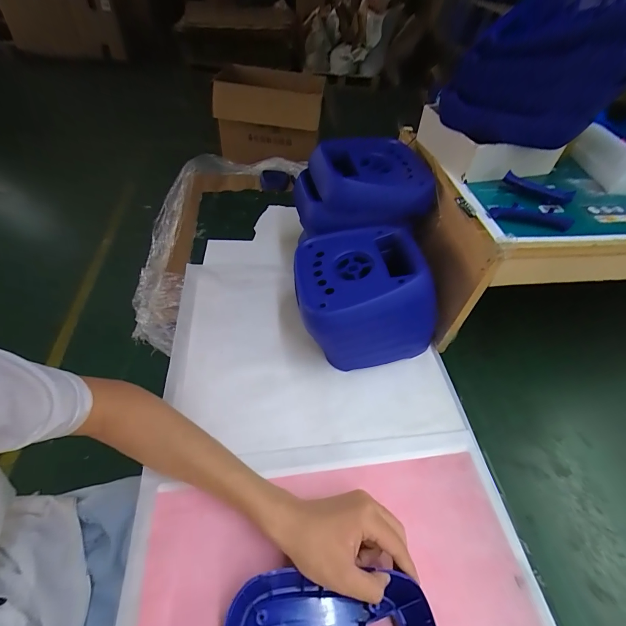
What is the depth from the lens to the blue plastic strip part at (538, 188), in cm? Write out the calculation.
Edge pixels: (502, 179), (571, 201)
True size across the view ≈ 9.3 cm
Size in pixels = √((571 − 502)² + (201 − 179)²) = 72 px
Focal length ≈ 320 px
Distance from the camera = focal length × true size ÷ size in pixels = 320 × 9.3 ÷ 72 = 41.3 cm
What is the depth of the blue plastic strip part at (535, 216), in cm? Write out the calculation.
Edge pixels: (489, 209), (572, 224)
True size across the view ≈ 10.0 cm
Size in pixels = √((572 − 489)² + (224 − 209)²) = 84 px
Distance from the camera = focal length × true size ÷ size in pixels = 320 × 10.0 ÷ 84 = 38.1 cm
